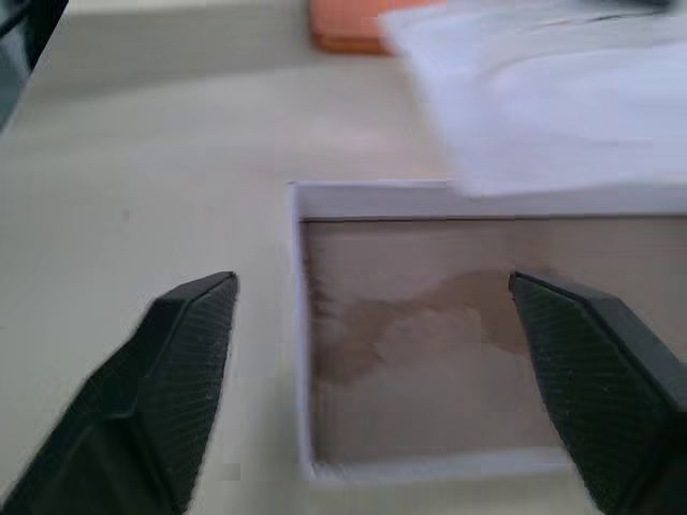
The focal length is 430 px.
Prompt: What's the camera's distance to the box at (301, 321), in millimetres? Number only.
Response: 131

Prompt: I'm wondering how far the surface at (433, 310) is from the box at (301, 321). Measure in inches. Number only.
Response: 1.7

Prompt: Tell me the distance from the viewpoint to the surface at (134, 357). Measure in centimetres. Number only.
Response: 6.2

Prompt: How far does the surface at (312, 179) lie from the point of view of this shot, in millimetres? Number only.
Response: 163

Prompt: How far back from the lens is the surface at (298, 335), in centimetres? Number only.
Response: 12.8

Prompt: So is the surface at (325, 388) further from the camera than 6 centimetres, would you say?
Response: Yes

